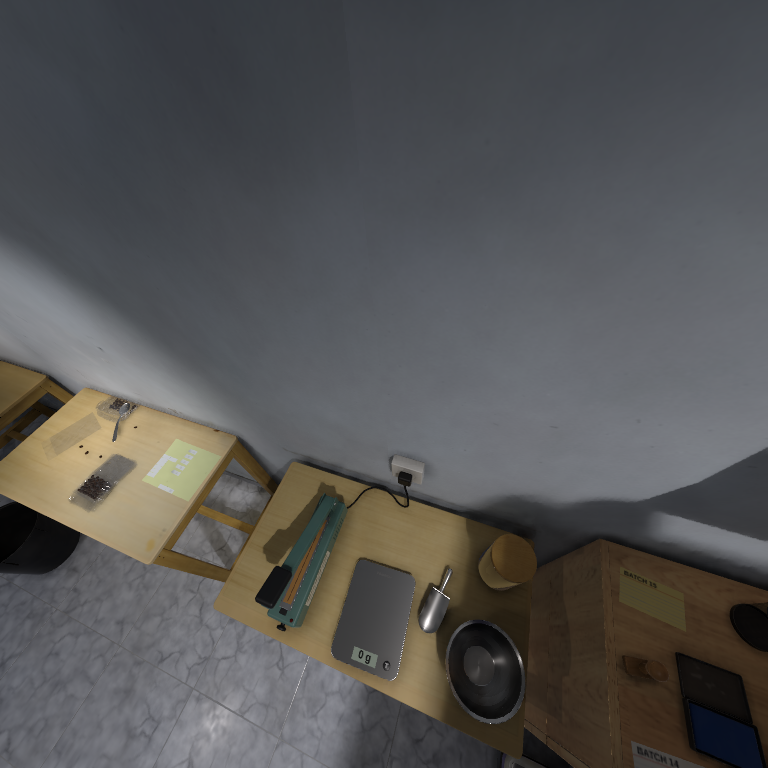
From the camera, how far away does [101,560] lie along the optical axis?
1.586 m

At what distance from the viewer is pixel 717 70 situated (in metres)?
0.206

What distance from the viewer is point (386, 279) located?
1.377ft

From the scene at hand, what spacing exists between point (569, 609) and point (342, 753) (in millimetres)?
1017

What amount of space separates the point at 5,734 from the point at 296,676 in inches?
44.28

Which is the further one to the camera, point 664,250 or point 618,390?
point 618,390

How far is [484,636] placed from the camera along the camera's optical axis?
76.8cm

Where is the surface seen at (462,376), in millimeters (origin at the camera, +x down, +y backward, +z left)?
(-12, -516, -128)

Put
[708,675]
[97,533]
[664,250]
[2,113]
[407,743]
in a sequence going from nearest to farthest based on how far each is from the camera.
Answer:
[664,250], [2,113], [708,675], [97,533], [407,743]

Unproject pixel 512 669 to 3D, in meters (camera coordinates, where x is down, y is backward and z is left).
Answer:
(0.647, -0.717, -0.291)

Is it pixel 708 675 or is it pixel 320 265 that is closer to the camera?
pixel 320 265

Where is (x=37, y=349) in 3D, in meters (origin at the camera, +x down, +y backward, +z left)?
(-0.131, -1.198, 1.313)

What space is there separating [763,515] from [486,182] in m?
0.717

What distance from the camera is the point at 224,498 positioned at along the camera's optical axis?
174.6 cm

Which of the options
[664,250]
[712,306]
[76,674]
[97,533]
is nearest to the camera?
[664,250]

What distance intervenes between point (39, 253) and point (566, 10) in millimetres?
957

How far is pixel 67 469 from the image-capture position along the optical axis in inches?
44.48

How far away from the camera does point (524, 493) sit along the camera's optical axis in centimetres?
76.2

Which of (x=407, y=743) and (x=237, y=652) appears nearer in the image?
(x=407, y=743)

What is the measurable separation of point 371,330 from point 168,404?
41.11 inches

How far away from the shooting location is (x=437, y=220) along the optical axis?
339mm

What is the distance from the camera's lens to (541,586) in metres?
1.093

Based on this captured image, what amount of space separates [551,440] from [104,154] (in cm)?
79.6
